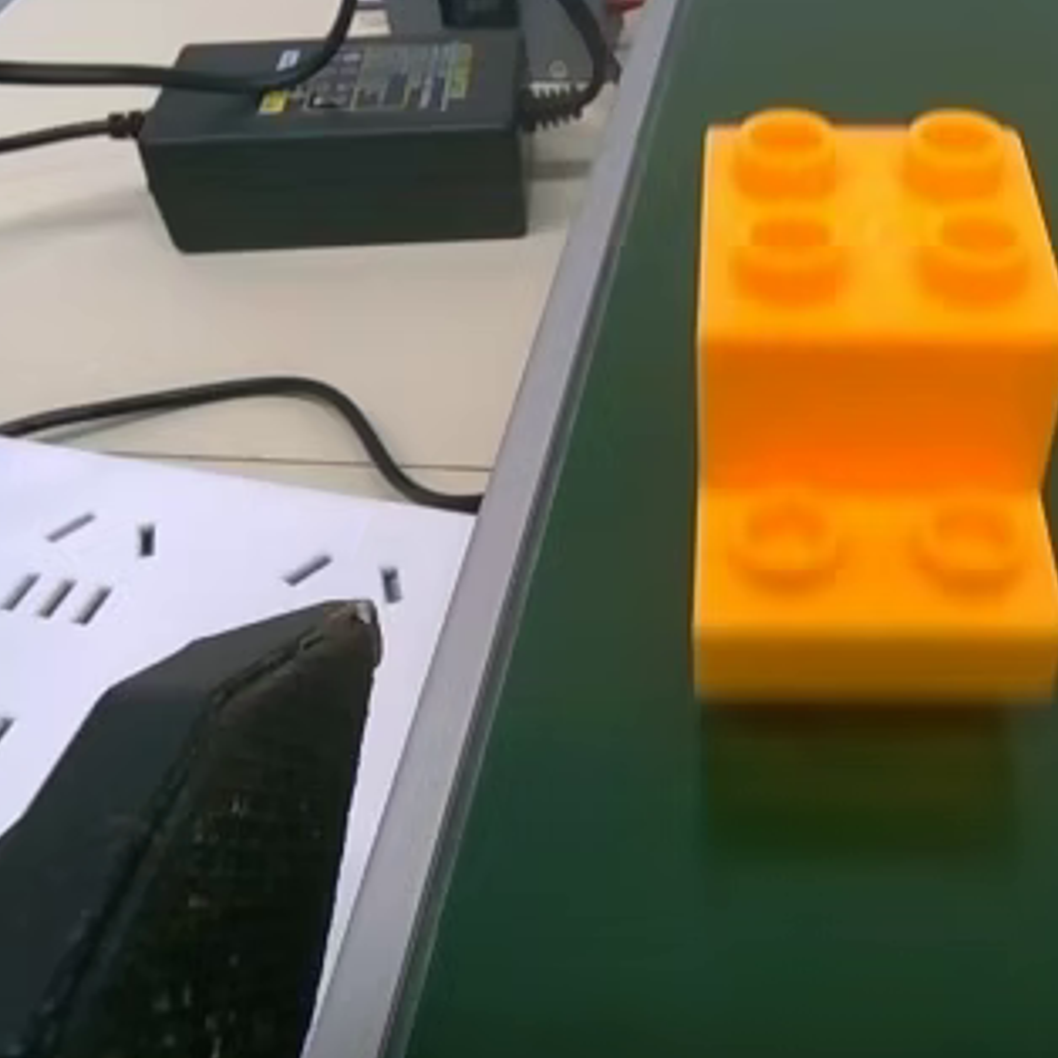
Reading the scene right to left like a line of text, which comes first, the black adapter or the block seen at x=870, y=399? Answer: the block
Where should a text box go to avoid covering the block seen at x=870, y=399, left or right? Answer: left
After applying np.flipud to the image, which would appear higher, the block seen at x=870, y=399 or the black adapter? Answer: the block
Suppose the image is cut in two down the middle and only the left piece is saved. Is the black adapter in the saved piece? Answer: yes
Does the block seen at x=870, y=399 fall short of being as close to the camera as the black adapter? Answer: no
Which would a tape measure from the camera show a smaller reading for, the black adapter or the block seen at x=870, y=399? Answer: the block
